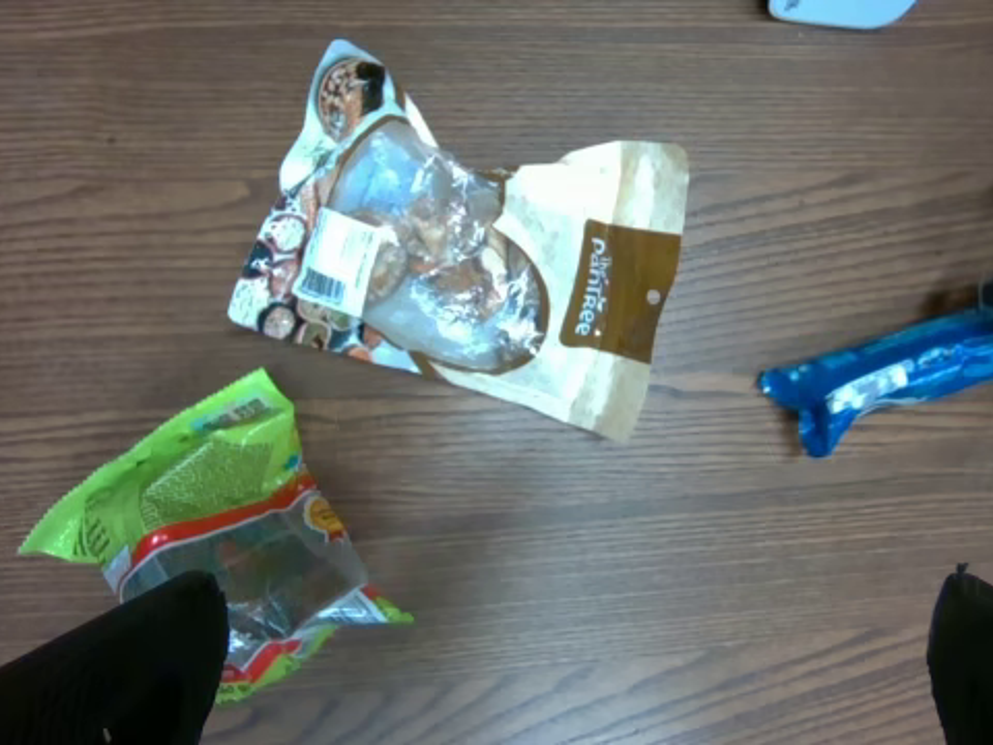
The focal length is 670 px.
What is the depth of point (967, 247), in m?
0.431
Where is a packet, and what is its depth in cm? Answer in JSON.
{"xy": [973, 348], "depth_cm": 38.7}
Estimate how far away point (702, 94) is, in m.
0.409
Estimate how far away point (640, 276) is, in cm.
37.1
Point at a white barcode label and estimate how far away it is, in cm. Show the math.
Position in the image: (334, 270)
Edge pixels: (325, 305), (355, 221)
Apparent size = sqrt((355 - 325)**2 + (305 - 221)**2) = 89 px
Physical size ~ 4.6 cm
Distance from the camera = focal length * physical size / apparent size = 670 * 4.6 / 89 = 34.6 cm
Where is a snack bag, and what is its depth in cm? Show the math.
Position in the image: (480, 280)
Edge pixels: (280, 180), (662, 301)
Apparent size = sqrt((662 - 280)**2 + (301 - 180)**2) = 401 px
Physical size ~ 21.3 cm
Distance from the camera = focal length * physical size / apparent size = 670 * 21.3 / 401 = 35.6 cm
